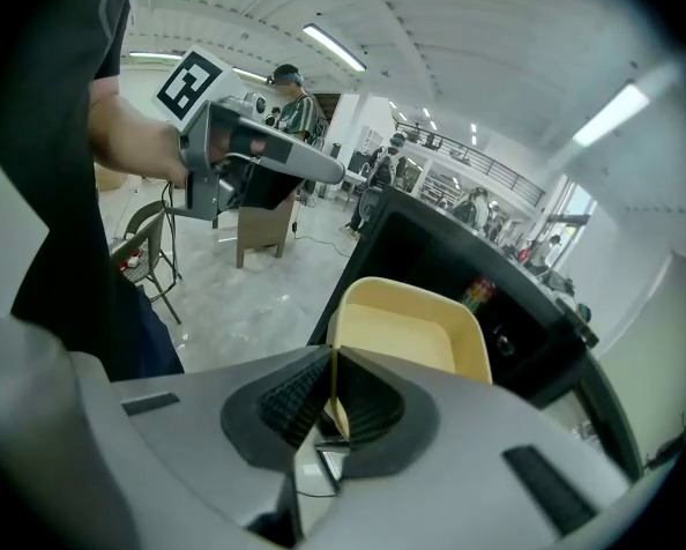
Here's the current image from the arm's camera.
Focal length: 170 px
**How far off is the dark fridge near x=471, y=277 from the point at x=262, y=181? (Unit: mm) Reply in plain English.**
435 millimetres or so.

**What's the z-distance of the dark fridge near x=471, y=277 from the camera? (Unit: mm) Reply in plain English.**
Estimated at 348 millimetres.

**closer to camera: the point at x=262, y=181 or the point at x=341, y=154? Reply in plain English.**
Should be the point at x=262, y=181.

